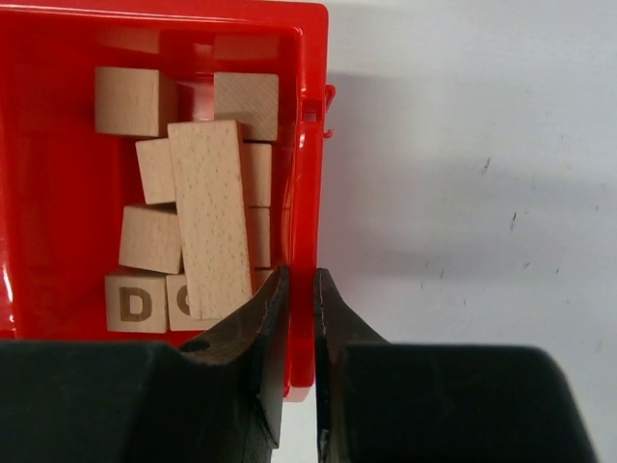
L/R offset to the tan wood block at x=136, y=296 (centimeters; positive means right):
-8
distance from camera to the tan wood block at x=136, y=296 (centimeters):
18
